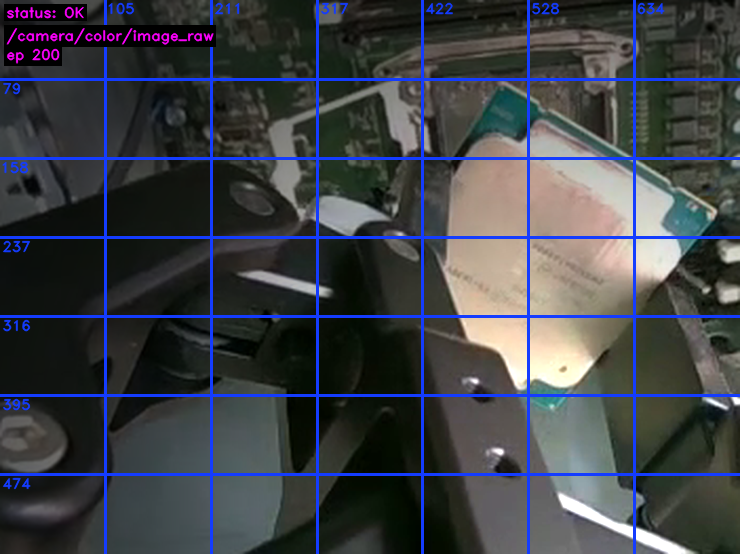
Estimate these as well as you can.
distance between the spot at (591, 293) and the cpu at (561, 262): 0.9 cm
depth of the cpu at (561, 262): 14.5 cm
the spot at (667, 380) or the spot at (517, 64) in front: the spot at (667, 380)
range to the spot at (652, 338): 14.1 cm
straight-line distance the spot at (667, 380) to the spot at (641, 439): 1.0 cm
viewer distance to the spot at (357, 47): 33.0 cm
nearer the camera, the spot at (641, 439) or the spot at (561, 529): the spot at (561, 529)
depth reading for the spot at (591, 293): 14.8 cm
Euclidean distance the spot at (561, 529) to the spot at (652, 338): 7.7 cm
